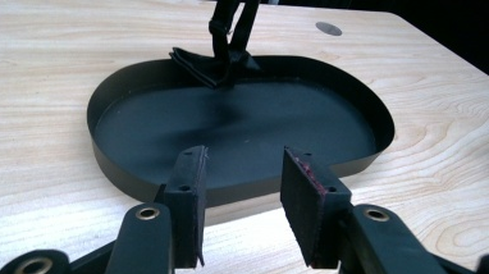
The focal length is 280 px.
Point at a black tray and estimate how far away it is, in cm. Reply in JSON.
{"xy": [301, 105], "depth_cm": 31.8}
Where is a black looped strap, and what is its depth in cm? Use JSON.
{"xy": [213, 69], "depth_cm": 24.2}
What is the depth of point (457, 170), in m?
0.300
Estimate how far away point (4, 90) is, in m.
0.249
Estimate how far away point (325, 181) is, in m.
0.079
